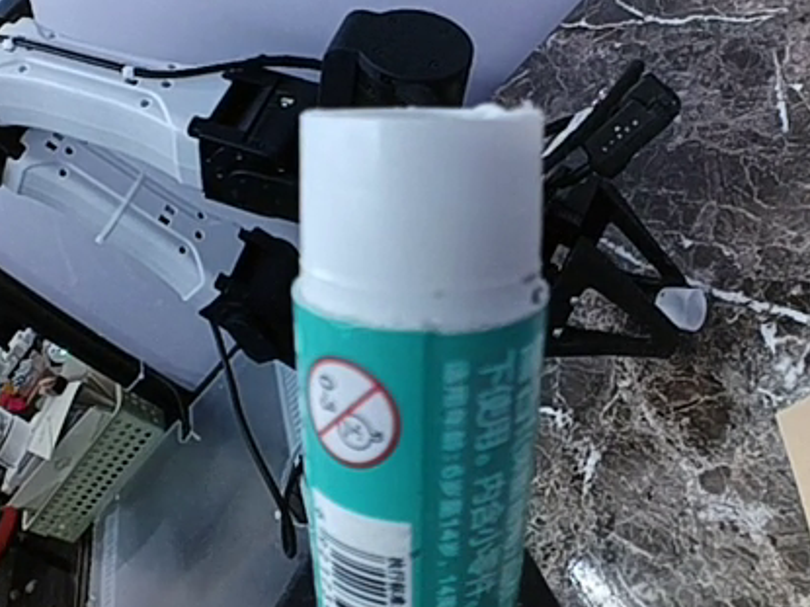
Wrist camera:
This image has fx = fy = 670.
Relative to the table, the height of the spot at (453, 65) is 20 cm.
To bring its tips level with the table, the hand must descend 24 cm.
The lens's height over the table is 31 cm.
